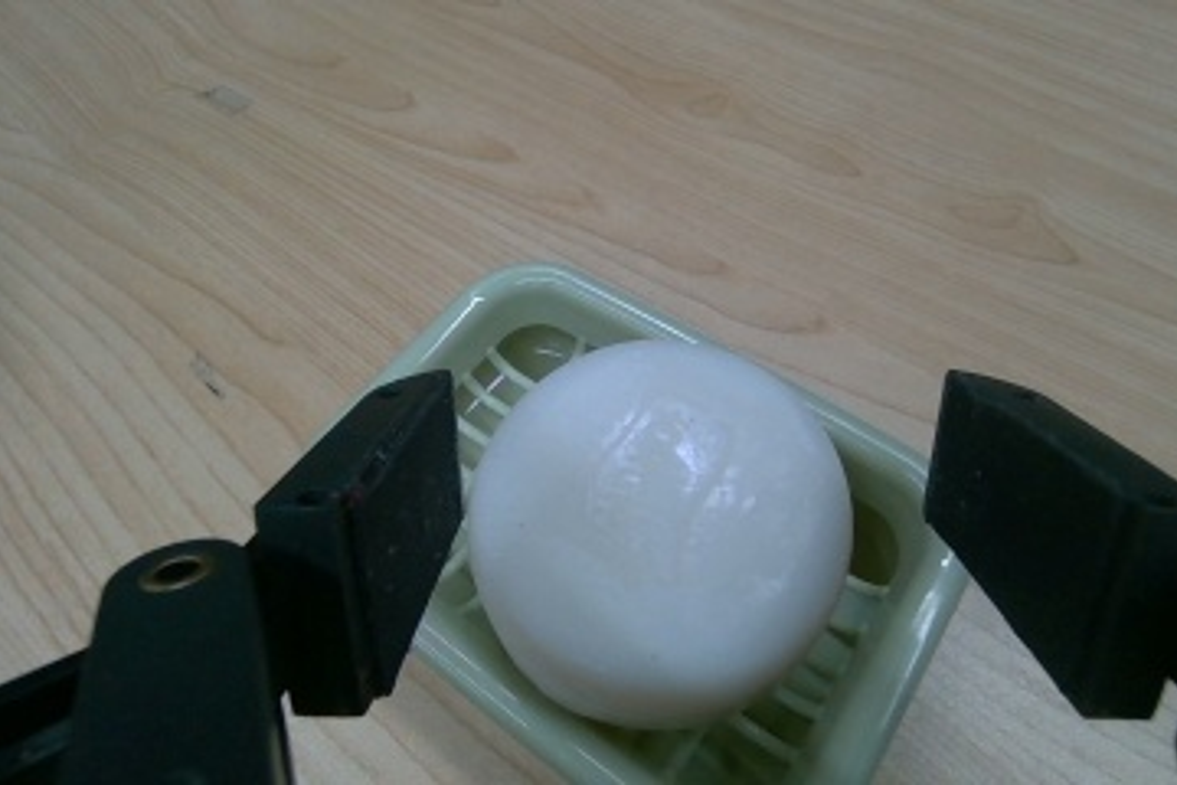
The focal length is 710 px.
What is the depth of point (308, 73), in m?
0.27
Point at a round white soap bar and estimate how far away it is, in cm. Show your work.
Location: (658, 498)
Opposite edges: (520, 668), (793, 395)
Size in the image = sqrt((793 - 520)**2 + (668 - 395)**2) = 386 px
True size ~ 6.5 cm
Depth = focal length * true size / size in the image = 710 * 6.5 / 386 = 12.0 cm
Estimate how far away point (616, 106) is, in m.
0.25
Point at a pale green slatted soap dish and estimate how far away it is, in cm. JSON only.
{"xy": [537, 315], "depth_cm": 16.9}
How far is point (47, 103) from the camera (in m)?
0.27
